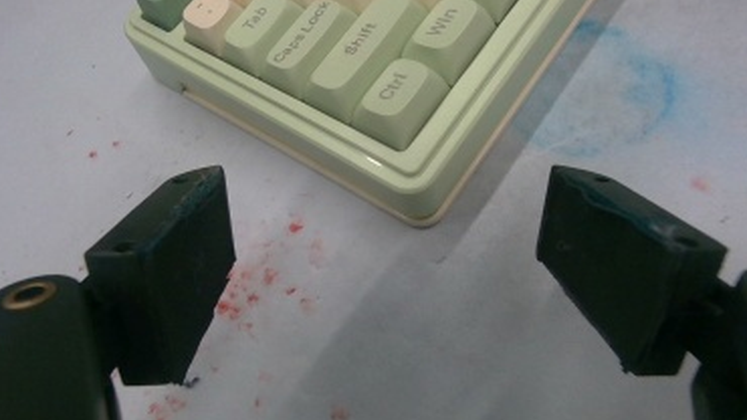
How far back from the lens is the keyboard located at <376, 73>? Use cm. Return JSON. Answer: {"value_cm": 12.3}
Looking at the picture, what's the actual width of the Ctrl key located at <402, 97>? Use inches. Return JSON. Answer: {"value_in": 0.7}
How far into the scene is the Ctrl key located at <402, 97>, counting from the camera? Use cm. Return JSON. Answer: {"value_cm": 11.2}
